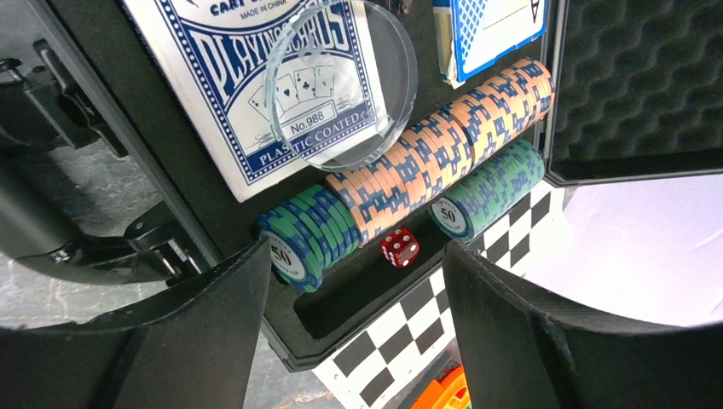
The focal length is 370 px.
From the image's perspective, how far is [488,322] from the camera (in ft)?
0.319

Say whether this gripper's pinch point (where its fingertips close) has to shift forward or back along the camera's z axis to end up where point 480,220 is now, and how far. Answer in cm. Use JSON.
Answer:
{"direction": "forward", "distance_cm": 6.1}

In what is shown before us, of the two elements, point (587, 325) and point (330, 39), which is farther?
point (330, 39)

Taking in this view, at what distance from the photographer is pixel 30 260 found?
0.134 meters

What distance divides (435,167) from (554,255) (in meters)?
0.393

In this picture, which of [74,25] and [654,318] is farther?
[654,318]

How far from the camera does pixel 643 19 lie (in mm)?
209

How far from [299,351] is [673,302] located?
41.8 cm

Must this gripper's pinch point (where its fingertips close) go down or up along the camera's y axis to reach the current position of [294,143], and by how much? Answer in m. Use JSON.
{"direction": "up", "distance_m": 0.038}

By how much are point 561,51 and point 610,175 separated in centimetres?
10.5

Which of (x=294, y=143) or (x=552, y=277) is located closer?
(x=294, y=143)

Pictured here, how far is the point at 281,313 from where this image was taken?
174 mm

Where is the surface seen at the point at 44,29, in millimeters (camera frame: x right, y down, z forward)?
(-76, -42, 88)

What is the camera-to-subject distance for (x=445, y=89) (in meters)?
0.174

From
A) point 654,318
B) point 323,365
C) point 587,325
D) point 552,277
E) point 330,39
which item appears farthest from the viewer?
point 552,277

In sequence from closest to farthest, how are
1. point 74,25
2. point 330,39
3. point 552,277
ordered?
point 74,25 < point 330,39 < point 552,277

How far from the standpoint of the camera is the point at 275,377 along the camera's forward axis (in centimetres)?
27.3

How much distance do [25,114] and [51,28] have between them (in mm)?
30

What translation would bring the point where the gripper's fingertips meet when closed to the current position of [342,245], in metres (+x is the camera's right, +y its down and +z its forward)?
(-0.006, 0.000, 0.005)

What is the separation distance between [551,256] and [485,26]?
15.95 inches

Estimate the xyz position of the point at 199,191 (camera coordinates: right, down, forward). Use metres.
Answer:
(-0.055, -0.005, 0.126)

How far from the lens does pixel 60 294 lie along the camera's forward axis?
0.164m

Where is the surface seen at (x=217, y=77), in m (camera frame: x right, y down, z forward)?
(-0.042, -0.038, 0.108)

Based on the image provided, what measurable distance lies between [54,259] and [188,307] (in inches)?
3.61

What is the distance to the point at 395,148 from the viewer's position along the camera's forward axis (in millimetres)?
163

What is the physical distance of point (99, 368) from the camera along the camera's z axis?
5.2 centimetres

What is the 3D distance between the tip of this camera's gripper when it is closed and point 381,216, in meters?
0.018
